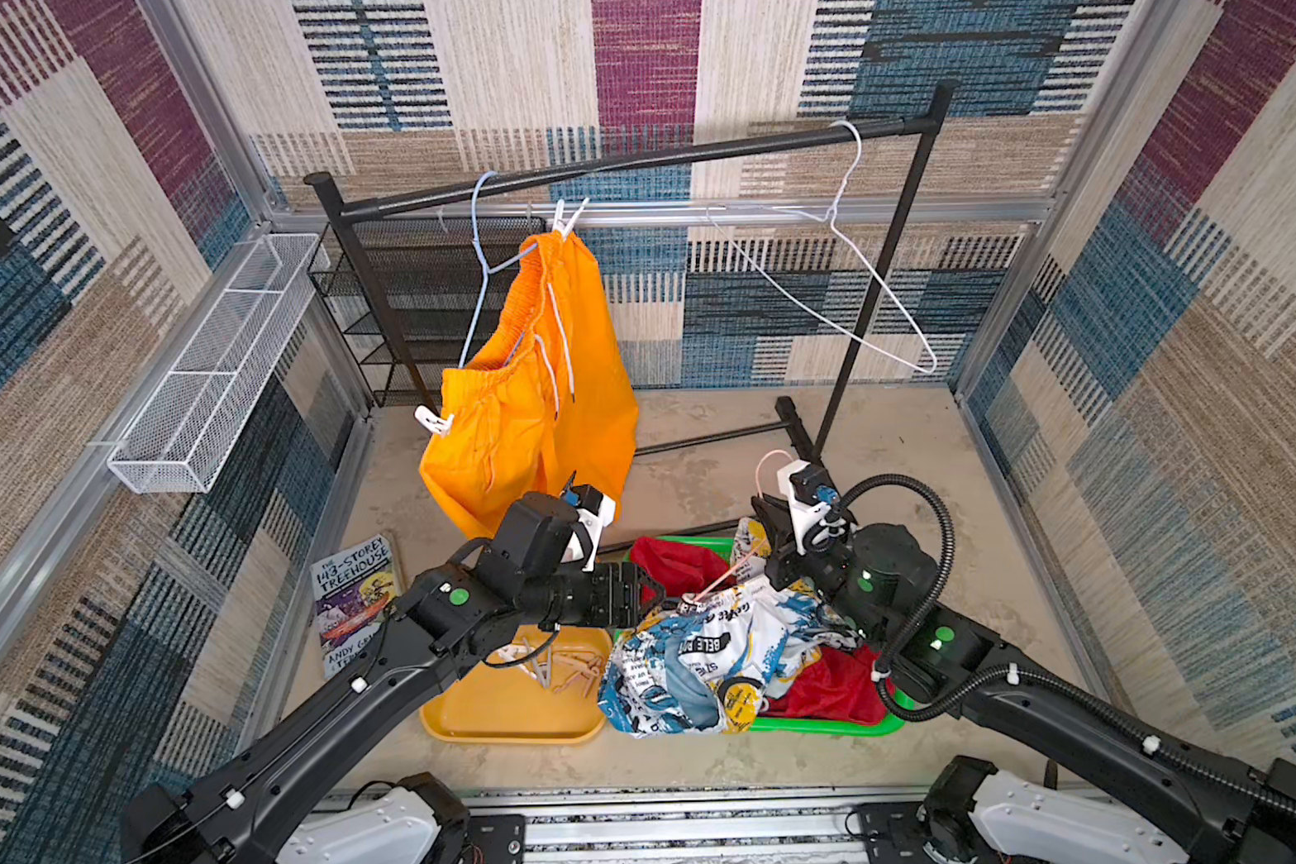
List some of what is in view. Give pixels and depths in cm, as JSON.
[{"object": "aluminium base rail", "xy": [812, 862], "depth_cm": 74.2}, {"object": "white wire mesh basket", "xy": [184, 433], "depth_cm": 72.1}]
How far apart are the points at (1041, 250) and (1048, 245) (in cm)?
1.1
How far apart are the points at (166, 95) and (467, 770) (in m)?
0.923
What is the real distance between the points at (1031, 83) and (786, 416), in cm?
59.4
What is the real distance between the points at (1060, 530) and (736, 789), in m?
0.656
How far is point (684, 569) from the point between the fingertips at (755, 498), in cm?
19.2
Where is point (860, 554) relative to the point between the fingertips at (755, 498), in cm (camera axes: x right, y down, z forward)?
5.8, 3.6, -18.9
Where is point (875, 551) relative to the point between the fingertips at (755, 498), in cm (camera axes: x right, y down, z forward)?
7.1, 3.3, -18.8
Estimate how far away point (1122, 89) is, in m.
0.818
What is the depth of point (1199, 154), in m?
0.727
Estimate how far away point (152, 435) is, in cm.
69.0
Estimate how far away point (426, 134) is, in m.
0.870
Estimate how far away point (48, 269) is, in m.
0.604
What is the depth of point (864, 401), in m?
1.214
